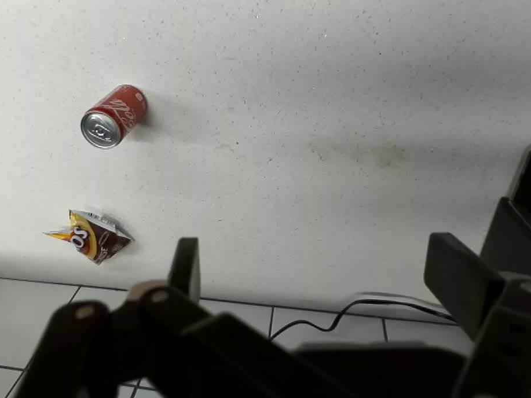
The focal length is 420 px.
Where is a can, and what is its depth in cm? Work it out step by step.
Location: (117, 111)
Edge pixels: (99, 101), (129, 131)
Apparent size = √((129 - 99)² + (131 - 101)²) = 42 px
Actual size ≈ 5.2 cm
Depth = focal length · actual size / apparent size = 420 · 5.2 / 42 = 52.0 cm
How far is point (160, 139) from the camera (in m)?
0.660
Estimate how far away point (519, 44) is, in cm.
49.7
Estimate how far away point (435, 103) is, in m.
0.553
